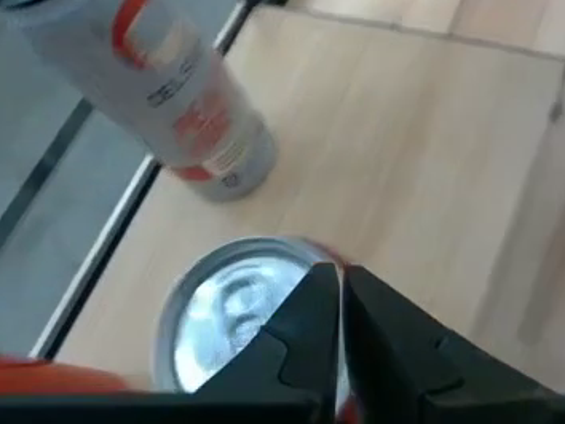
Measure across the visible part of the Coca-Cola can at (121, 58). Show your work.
Physical size ≈ 5.0 cm
Endpoints: (85, 96), (178, 1)
Size in the image = √((178 - 85)² + (96 - 1)²) = 133 px
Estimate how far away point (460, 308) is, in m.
0.233
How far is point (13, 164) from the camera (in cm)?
162.3
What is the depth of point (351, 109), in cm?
29.0
